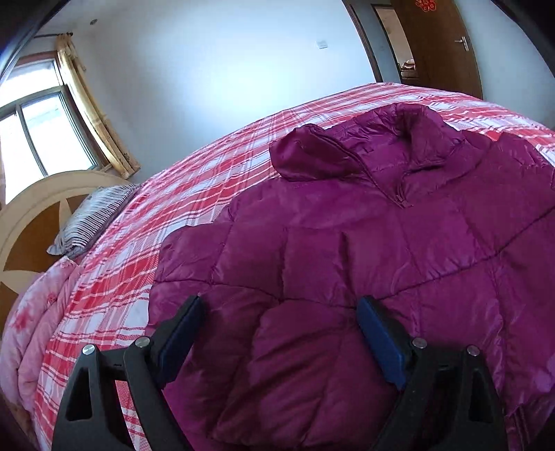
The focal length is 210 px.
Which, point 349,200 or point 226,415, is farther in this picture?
point 349,200

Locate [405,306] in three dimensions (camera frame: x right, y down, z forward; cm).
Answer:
(6.7, 3.7, 9.8)

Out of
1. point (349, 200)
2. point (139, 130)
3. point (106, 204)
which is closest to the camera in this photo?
point (349, 200)

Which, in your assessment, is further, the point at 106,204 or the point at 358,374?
the point at 106,204

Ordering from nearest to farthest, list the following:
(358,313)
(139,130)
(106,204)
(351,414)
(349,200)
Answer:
1. (351,414)
2. (358,313)
3. (349,200)
4. (106,204)
5. (139,130)

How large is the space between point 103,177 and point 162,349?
169.7cm

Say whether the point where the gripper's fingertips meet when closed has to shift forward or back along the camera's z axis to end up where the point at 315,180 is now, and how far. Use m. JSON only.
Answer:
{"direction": "forward", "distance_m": 0.068}

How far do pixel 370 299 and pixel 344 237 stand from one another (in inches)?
2.10

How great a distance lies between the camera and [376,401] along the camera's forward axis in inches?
2.48

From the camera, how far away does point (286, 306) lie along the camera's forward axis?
11.8 centimetres

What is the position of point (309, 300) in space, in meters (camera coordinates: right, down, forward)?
(0.017, 0.037, 0.120)

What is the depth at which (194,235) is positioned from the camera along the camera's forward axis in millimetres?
164

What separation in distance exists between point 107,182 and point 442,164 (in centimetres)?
174.2

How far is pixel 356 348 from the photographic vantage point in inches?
3.58

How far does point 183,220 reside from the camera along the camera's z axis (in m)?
0.302

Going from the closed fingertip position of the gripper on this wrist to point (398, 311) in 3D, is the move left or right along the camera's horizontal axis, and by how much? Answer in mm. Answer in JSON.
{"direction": "right", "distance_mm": 64}

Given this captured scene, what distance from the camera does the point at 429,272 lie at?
10.1 centimetres

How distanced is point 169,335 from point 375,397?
3.60 inches

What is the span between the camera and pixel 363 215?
0.509 ft

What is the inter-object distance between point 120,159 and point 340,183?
1704 mm

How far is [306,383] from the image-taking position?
0.268ft

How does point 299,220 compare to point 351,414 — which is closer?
point 351,414

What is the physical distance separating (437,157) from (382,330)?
16.6 cm

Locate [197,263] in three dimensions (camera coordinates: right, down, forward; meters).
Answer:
(-0.060, 0.018, 0.145)

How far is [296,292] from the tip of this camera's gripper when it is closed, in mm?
11

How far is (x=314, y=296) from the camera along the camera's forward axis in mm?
121

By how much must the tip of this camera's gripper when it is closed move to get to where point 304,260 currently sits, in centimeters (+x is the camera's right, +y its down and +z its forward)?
(1.6, -2.0, 0.7)
